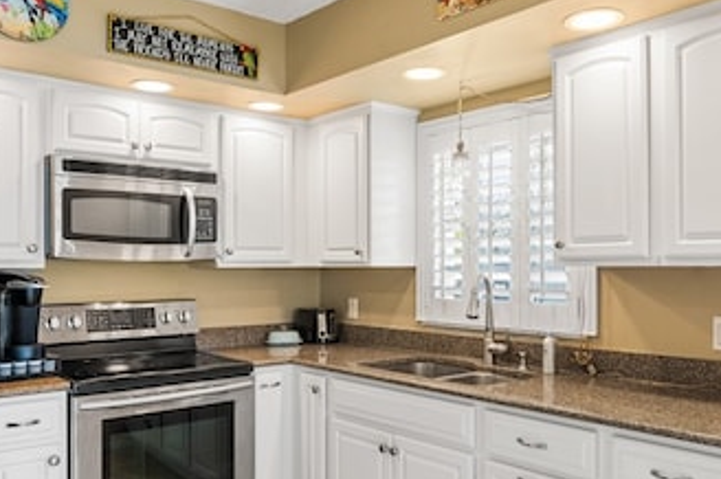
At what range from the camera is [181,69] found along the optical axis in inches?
123

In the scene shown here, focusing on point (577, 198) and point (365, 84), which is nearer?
point (577, 198)

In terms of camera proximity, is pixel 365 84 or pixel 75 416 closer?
pixel 75 416

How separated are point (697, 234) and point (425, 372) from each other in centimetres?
142

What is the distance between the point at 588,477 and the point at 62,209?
7.48 feet

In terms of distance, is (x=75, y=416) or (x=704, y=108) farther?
(x=75, y=416)

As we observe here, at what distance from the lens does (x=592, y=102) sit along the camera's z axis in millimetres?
2485

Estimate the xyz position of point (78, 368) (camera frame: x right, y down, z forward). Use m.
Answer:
(-1.19, 0.55, 3.01)

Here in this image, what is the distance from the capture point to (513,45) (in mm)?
2666

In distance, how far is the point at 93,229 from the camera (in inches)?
121

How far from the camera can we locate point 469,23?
2.52 m

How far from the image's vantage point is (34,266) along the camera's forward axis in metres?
2.97

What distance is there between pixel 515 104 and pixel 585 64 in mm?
702

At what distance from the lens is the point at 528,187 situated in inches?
124

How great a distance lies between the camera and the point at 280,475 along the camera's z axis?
3277 millimetres

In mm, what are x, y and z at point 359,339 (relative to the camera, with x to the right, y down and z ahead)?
(-4, 565, 3981)

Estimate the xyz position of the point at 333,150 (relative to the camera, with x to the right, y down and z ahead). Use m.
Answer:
(-0.14, -0.45, 3.74)

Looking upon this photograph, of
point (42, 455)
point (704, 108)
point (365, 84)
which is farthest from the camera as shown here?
point (365, 84)

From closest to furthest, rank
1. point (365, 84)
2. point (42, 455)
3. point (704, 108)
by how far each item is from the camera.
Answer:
point (704, 108) < point (42, 455) < point (365, 84)

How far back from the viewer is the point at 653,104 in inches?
90.9

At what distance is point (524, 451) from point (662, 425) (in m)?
0.50

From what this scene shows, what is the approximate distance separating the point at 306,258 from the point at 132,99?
1.14m

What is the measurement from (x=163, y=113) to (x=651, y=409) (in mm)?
2452
